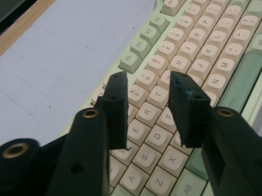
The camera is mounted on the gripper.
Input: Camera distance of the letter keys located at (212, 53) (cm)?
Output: Maybe 16.2 cm.
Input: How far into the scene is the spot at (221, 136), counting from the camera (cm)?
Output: The depth is 6.5 cm.
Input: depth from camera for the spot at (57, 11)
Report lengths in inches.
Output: 13.1 in from the camera.
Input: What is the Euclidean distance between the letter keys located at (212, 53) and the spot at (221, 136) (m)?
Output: It's about 0.119 m.
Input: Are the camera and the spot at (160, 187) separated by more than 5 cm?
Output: yes
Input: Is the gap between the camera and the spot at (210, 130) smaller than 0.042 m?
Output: no
